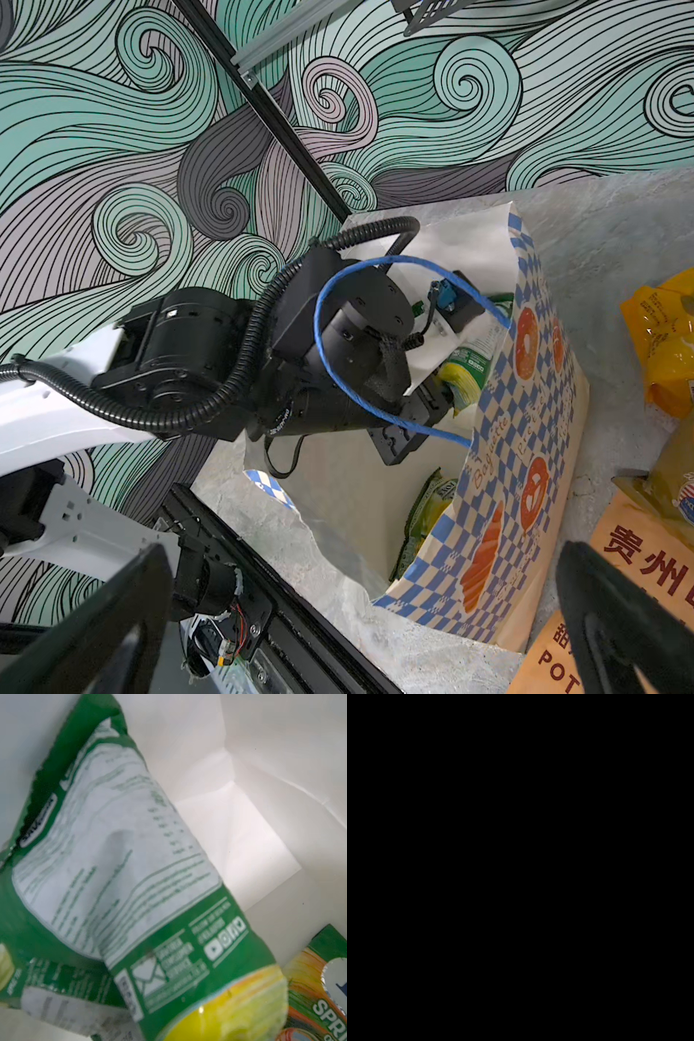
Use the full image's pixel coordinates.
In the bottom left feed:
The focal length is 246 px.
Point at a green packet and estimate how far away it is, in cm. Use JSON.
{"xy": [131, 865], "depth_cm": 6.6}
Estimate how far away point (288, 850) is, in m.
0.20
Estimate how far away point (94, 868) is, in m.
0.07
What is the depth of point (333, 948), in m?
0.19
